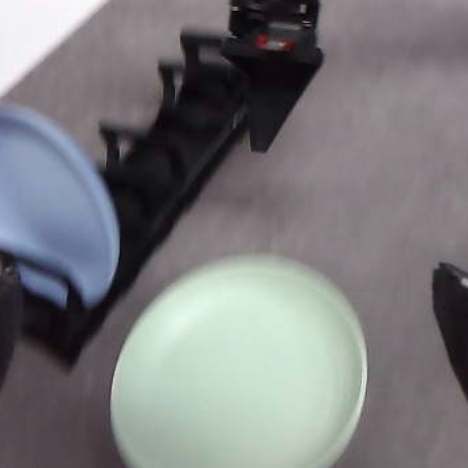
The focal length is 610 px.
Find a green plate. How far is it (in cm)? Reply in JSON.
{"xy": [238, 385], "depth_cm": 48.2}
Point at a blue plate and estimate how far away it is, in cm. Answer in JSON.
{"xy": [41, 206], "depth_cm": 57.5}
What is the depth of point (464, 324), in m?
0.118
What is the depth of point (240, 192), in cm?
63.2
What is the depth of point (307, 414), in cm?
44.8
